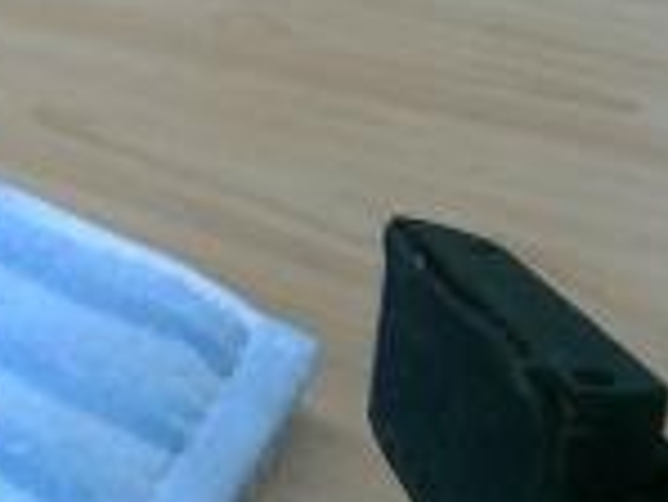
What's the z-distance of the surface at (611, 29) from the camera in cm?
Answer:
28.8
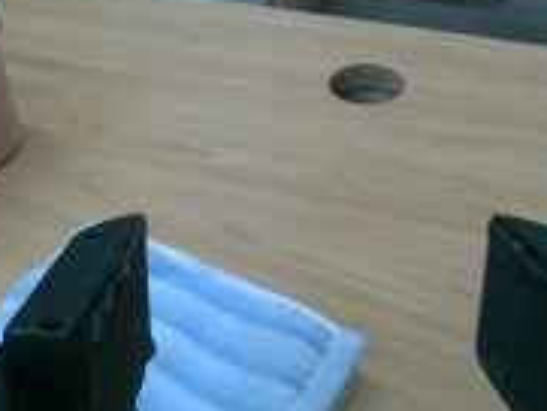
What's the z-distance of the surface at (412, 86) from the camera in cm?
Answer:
42.7
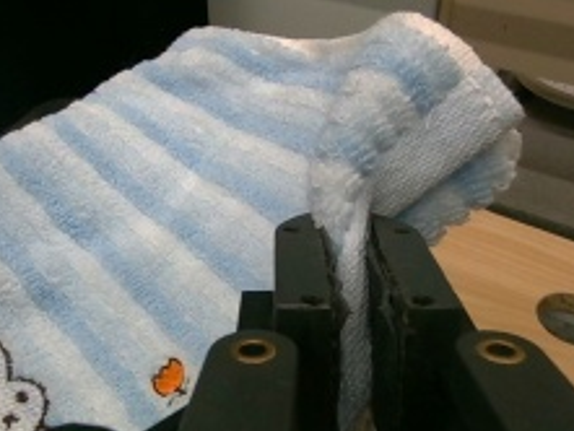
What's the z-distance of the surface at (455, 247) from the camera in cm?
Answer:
44.7
